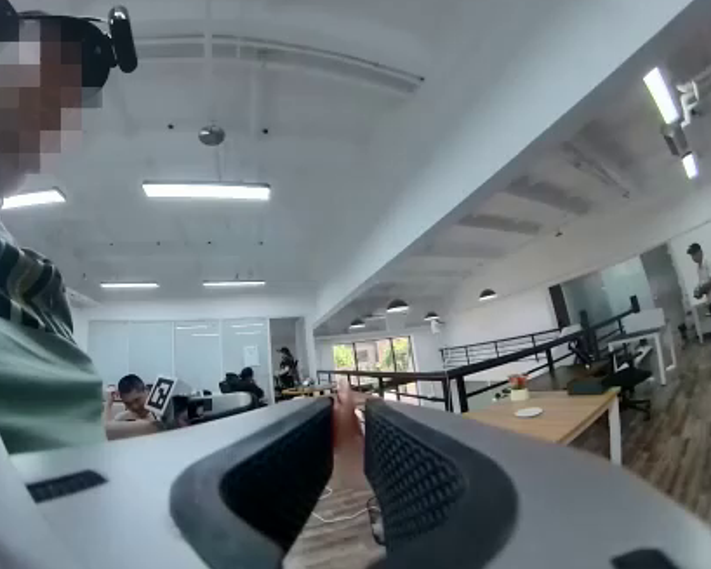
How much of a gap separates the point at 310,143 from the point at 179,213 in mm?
2545

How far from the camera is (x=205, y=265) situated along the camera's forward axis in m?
5.700

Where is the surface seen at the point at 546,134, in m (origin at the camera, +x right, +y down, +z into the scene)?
(1.003, -0.770, 1.078)

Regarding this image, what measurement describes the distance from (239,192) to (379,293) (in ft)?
21.642

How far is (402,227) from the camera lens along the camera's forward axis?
8.137ft

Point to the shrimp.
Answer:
(346, 420)

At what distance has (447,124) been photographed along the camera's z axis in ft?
5.810

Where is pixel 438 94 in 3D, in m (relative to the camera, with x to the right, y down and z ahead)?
(0.683, -1.527, 1.788)

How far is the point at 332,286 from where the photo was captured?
4.896 m

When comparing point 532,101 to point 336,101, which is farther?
point 336,101

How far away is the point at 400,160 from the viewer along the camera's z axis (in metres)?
2.435

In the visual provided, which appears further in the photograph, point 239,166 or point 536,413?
point 239,166

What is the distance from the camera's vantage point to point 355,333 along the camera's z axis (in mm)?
8386

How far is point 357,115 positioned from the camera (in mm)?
2551

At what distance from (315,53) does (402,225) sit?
1659 mm

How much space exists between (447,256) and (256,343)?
17.725 feet

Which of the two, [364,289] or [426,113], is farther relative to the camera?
[364,289]

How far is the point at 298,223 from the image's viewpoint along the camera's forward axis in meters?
4.645
